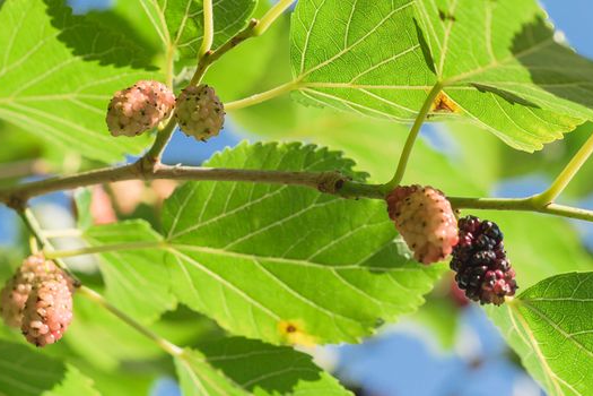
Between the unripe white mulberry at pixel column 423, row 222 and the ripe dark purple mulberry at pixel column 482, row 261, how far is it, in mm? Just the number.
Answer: 26
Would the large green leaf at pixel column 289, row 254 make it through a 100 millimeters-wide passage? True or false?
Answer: true
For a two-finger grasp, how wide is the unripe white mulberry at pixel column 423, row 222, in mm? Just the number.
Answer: 13
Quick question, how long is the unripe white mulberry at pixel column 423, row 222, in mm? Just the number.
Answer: 18
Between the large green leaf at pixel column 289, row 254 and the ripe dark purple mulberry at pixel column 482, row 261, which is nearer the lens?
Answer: ripe dark purple mulberry
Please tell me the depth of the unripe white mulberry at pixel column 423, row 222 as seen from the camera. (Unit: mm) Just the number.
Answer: 338
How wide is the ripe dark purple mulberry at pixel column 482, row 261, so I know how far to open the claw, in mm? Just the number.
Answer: 13
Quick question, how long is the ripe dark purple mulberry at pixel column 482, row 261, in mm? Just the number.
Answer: 21
